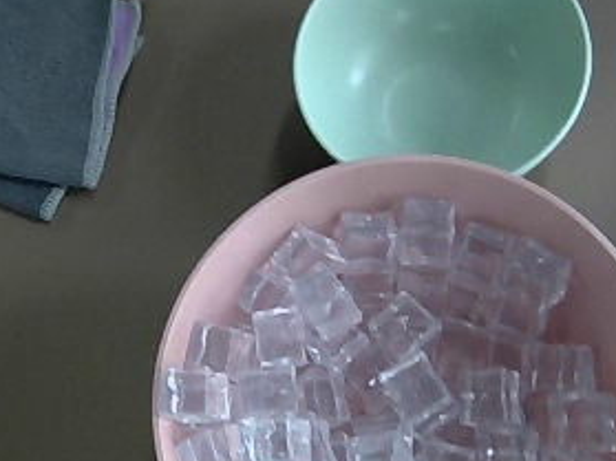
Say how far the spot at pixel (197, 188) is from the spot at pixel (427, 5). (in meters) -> ~0.148 meters
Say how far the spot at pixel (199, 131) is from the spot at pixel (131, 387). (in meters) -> ~0.141 meters
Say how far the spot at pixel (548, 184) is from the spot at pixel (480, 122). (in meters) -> ~0.045 meters
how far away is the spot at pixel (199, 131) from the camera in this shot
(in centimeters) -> ~54.6 centimeters
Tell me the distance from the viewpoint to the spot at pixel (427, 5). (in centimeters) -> ~52.3 centimeters
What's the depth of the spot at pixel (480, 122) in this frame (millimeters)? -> ~520 millimeters
